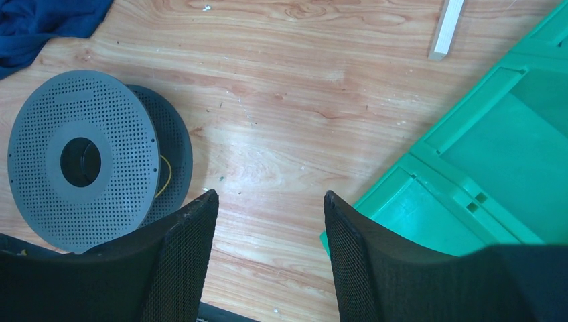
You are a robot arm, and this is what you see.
**How far away from the viewer does the grey spool seen at (86, 164) sit?
A: 33.8 centimeters B: 20.0 centimeters**
A

**What's the left-right separation from the fingertips to the grey spool seen at (86, 164)?
A: left: 22.6 centimeters B: right: 22.6 centimeters**
A

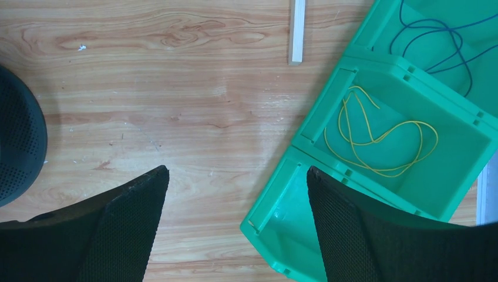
**How far away from the viewer does the dark grey perforated spool seen at (23, 127) sit?
A: 53.9 centimeters B: 97.1 centimeters C: 29.9 centimeters**
C

**What's the left-right separation from the fingertips to the dark grey perforated spool seen at (23, 127)?
A: left: 26.2 centimeters B: right: 26.2 centimeters**
A

